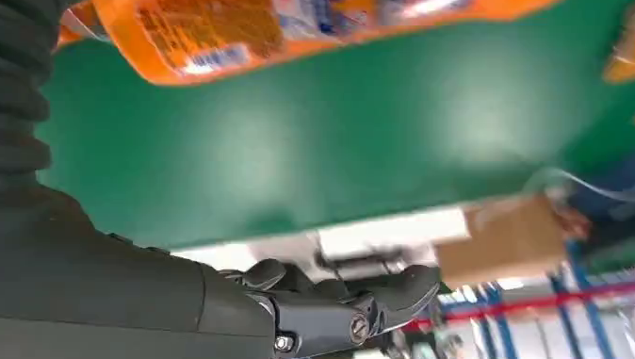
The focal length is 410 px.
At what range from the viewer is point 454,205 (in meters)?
0.630

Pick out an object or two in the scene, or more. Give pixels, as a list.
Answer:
- orange bottle (306, 7)

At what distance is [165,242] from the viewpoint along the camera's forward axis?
62.1cm

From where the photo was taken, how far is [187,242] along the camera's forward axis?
0.636 m

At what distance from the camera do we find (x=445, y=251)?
715 mm

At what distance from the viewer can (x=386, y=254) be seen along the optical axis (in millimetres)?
736

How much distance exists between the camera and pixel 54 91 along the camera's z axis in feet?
0.951

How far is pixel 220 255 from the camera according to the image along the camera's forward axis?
2.386ft

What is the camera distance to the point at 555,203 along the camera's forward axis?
653 millimetres
